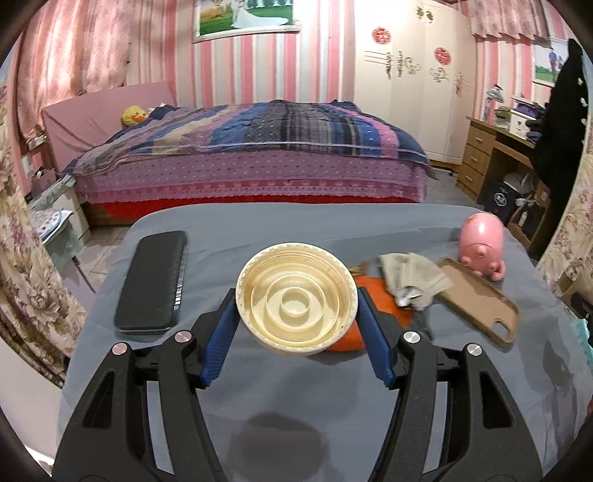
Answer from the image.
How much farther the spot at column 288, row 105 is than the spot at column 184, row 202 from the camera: 70.4 centimetres.
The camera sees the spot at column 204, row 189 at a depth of 100.0 centimetres.
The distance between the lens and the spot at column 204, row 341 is 7.0 centimetres.
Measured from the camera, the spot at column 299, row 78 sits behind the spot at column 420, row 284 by 207.6 centimetres.
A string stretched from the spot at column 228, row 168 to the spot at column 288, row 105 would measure 115.6 centimetres.
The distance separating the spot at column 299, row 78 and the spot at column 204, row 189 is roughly 215.6 centimetres.
